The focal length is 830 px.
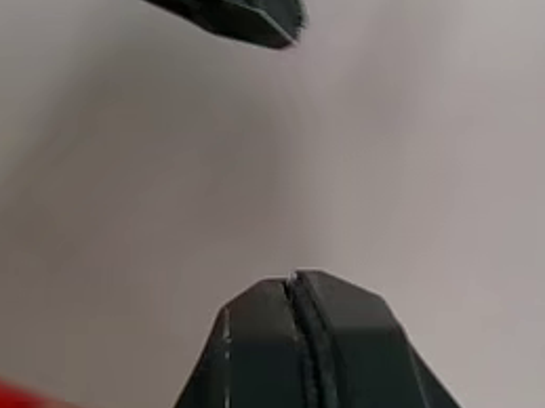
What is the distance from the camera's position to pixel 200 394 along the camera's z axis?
2.84 inches

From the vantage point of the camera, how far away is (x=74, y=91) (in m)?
0.194

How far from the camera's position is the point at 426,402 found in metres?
0.068

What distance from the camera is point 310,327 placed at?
76mm

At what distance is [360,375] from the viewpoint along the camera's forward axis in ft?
0.226

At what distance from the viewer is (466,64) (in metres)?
0.211

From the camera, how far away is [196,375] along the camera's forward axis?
0.076m

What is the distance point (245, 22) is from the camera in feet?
0.544

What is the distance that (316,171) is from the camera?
7.87 inches
